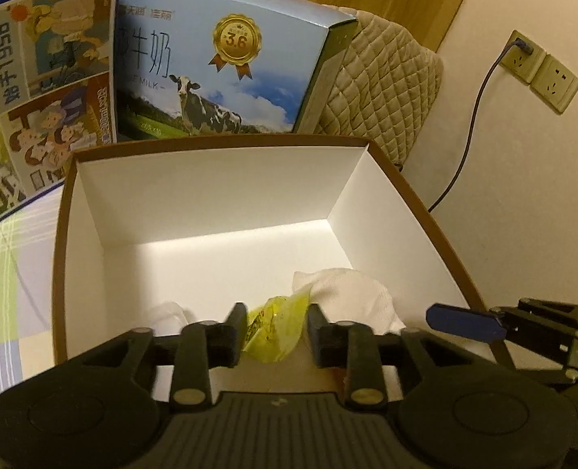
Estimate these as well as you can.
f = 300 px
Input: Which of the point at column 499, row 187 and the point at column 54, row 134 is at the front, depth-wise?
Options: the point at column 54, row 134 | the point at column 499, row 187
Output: the point at column 54, row 134
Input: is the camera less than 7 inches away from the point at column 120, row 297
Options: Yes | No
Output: No
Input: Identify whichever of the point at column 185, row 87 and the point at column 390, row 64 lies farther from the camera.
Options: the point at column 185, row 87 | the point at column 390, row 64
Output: the point at column 390, row 64
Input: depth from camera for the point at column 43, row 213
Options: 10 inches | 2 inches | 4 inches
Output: 10 inches
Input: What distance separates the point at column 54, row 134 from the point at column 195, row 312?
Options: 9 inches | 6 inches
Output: 9 inches
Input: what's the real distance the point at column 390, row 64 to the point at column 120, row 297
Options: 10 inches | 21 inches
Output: 21 inches
